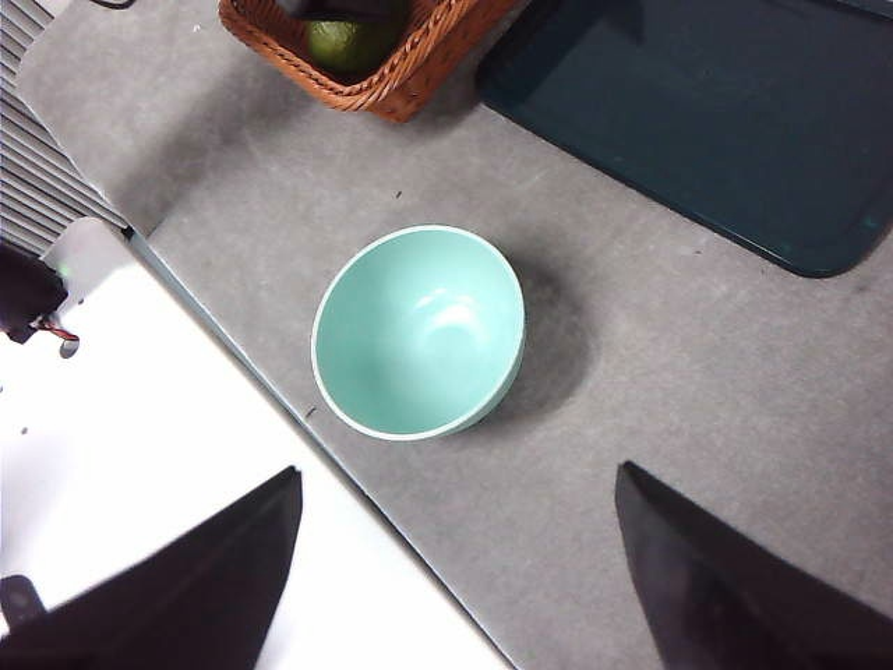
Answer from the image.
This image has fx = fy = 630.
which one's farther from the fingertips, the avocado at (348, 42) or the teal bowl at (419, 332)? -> The avocado.
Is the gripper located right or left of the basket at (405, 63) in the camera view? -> Right.
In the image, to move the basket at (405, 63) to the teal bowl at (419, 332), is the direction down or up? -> Down.
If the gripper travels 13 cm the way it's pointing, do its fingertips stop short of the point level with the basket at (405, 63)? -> Yes.
